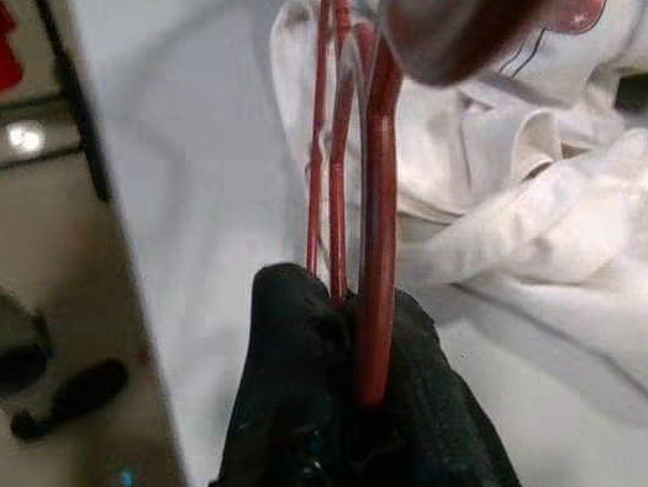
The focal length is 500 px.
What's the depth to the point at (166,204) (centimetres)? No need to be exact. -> 17 centimetres
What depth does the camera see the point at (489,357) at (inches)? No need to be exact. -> 7 inches
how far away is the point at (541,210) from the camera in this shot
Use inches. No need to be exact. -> 7 inches
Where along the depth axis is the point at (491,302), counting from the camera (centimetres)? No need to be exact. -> 18 centimetres
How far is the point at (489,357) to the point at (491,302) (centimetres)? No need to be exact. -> 2 centimetres
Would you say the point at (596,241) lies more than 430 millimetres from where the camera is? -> nope
